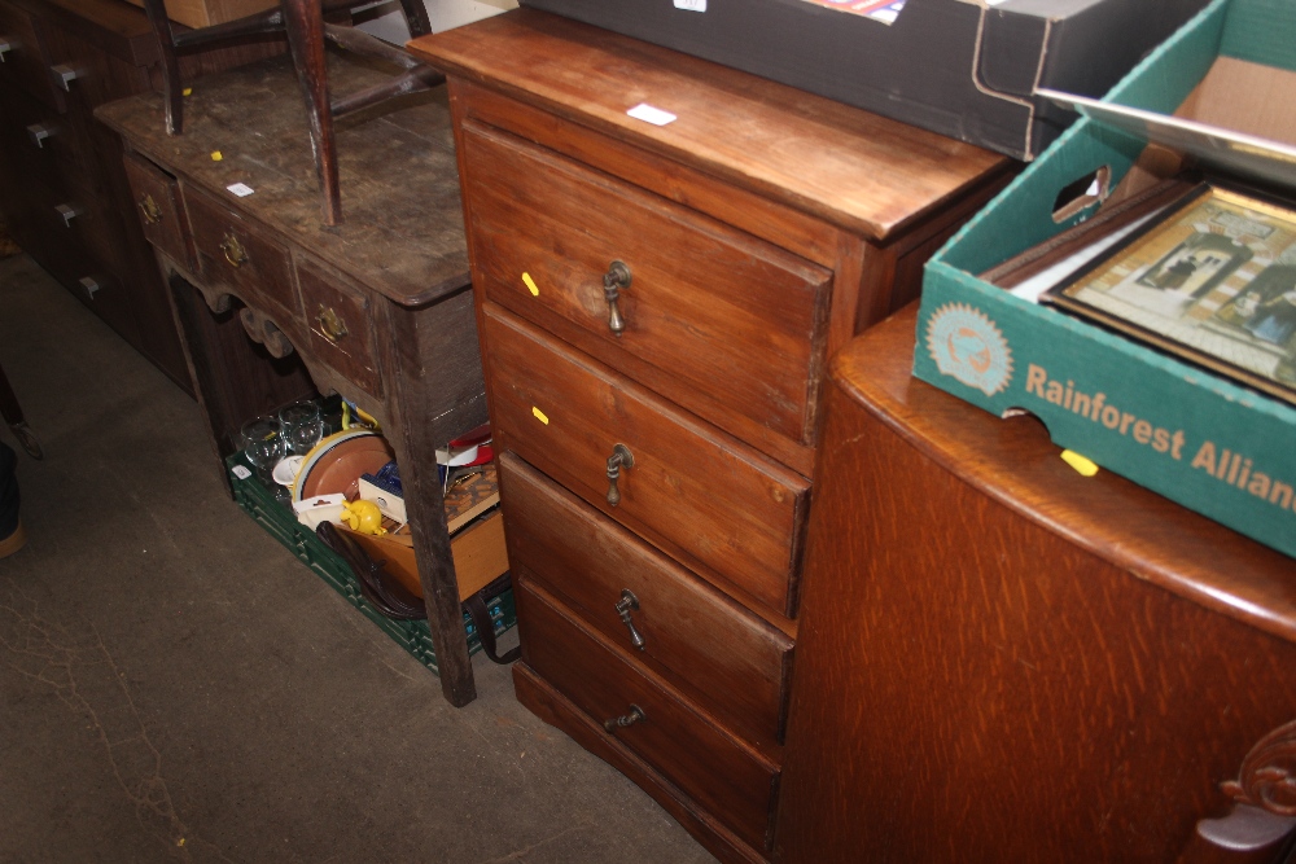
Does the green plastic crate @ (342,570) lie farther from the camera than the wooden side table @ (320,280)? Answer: Yep.
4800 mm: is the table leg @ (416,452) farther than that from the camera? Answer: Nope.
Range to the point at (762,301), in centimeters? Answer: Approximately 169.4 cm.
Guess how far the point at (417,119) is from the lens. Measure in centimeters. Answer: 244.4 cm from the camera.
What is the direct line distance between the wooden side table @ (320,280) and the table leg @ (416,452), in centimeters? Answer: About 26.4 cm apart.
